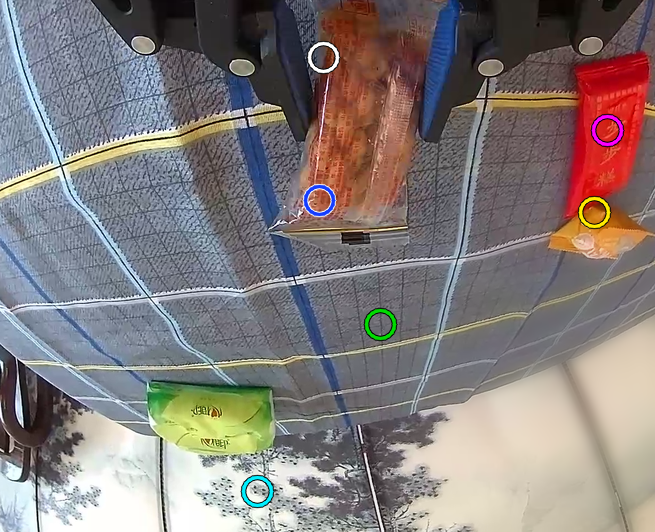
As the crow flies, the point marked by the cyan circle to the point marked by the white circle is 0.753 meters.
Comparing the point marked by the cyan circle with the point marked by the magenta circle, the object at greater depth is the point marked by the cyan circle.
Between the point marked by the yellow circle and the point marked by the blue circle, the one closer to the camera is the point marked by the blue circle.
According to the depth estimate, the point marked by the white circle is 0.085 meters from the camera.
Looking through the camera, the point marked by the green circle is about 0.263 meters away.
